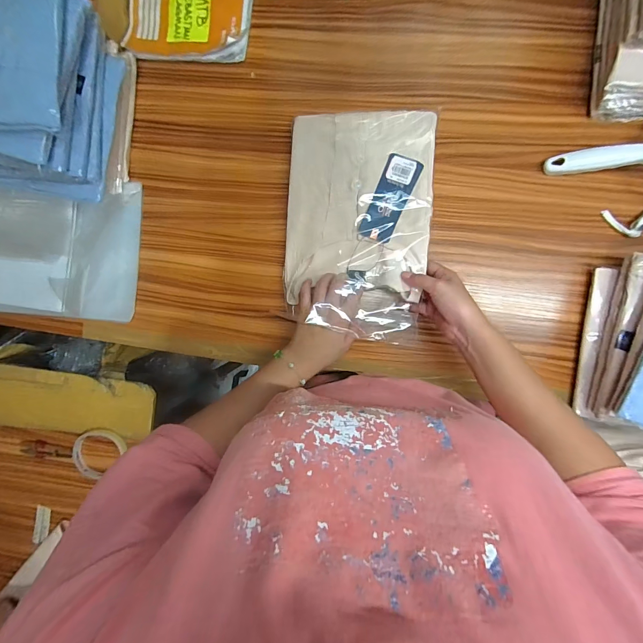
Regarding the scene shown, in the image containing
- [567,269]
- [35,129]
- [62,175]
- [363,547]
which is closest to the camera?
[363,547]

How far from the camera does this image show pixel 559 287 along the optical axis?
486mm

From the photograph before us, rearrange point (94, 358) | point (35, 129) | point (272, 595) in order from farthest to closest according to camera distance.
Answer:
point (94, 358) > point (35, 129) > point (272, 595)

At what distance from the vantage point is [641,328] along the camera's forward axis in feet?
1.369

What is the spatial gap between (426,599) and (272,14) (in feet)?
2.363

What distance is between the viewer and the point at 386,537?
0.648 feet

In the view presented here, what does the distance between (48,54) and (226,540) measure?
0.524 metres

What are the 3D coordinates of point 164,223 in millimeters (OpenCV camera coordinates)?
(-266, -168, 533)

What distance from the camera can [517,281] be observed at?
49.3cm

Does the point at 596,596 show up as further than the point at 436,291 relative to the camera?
No

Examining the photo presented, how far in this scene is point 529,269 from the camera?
491 millimetres

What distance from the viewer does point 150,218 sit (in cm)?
52.9

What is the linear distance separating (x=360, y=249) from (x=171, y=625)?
0.414m

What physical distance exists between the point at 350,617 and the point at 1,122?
0.552 meters

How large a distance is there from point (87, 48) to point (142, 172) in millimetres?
170

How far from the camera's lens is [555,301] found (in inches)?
19.20

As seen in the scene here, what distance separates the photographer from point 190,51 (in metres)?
0.502

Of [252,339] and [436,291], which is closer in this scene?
[436,291]

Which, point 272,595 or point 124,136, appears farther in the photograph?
point 124,136

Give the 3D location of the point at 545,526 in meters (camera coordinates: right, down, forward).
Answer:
(0.127, 0.115, 0.199)

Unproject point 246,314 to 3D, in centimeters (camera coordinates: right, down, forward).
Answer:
(-12.4, -1.4, 53.0)

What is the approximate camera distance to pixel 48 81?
347 millimetres

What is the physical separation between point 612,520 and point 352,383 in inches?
10.01
